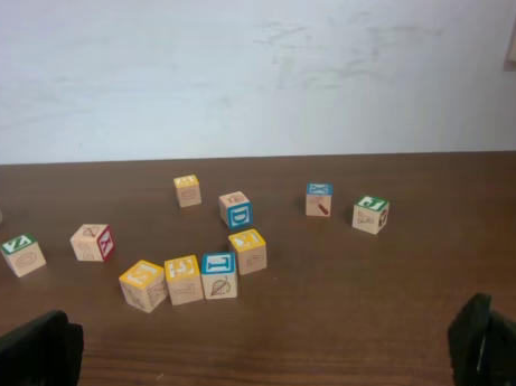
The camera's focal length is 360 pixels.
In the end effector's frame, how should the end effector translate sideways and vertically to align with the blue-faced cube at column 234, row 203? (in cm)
Left: 2.1 cm; down: 11.4 cm
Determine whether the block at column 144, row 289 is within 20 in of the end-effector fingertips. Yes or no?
Yes
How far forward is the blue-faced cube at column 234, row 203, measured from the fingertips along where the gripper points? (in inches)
Around 12.8 in
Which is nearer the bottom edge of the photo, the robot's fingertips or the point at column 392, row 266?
The robot's fingertips
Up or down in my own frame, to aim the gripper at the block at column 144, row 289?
Down
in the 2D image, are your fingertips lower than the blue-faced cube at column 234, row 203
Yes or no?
Yes
